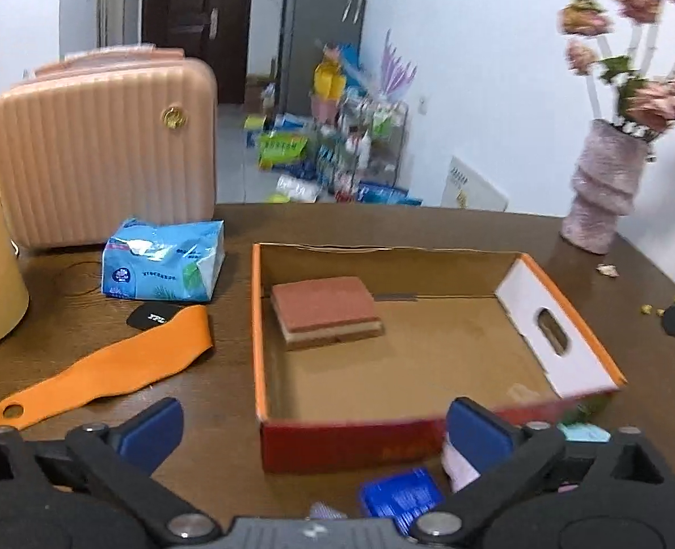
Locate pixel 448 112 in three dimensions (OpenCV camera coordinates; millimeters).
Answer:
(470, -682, 1649)

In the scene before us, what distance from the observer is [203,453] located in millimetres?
295

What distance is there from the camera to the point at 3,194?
409mm

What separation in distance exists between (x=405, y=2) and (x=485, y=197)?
4.285ft

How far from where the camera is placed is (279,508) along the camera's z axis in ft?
0.877

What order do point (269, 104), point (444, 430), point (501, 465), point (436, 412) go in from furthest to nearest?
point (269, 104) > point (436, 412) > point (444, 430) > point (501, 465)

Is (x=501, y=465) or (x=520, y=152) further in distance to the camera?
(x=520, y=152)

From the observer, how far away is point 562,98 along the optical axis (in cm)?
100.3

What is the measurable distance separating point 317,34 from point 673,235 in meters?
2.631

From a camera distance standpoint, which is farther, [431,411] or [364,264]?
[364,264]

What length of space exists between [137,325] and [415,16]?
2.085m

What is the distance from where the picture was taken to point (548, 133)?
1.085 metres

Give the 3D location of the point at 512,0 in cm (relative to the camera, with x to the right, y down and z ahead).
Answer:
(60.0, -93.1, 112.8)

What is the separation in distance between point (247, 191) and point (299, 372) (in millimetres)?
2268

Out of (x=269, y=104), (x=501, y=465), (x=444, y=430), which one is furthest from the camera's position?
(x=269, y=104)

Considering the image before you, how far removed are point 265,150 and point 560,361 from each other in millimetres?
2607

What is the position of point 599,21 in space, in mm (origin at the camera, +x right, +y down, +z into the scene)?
(322, -311, 374)

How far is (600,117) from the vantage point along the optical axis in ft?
2.835

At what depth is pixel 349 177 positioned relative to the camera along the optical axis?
2.235 meters

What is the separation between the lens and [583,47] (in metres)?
0.559

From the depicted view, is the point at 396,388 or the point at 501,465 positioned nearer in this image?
the point at 501,465

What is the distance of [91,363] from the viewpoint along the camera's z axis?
0.344m

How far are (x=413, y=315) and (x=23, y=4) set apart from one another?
2745 millimetres
